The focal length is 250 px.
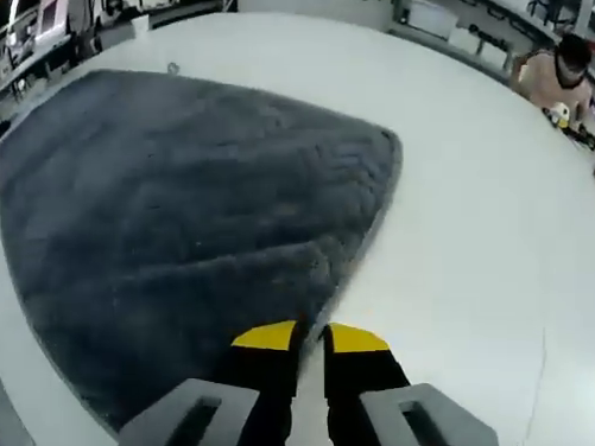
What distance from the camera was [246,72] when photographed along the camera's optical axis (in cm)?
30.9

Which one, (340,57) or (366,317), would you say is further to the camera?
(340,57)

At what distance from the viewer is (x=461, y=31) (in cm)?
120.4

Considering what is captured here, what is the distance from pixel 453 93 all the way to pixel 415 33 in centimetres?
172.9

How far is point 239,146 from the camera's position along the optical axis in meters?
0.20

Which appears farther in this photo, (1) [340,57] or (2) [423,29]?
(2) [423,29]

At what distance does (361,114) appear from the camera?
0.25 meters

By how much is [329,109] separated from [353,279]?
0.19 m

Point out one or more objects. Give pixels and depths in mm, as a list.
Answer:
- towel [171,222]: 150 mm

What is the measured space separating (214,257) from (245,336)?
0.06m

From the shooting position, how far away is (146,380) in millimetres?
92

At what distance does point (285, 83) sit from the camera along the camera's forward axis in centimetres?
28.8

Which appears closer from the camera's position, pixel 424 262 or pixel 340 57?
pixel 424 262

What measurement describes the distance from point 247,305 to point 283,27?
2.416 ft

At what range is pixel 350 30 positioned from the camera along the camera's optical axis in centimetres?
62.5

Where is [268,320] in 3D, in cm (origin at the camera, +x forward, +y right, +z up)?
(11.9, -1.4, -4.9)

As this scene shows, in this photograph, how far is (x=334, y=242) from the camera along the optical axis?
149mm

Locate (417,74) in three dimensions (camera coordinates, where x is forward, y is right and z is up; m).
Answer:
(0.395, 0.239, 0.294)
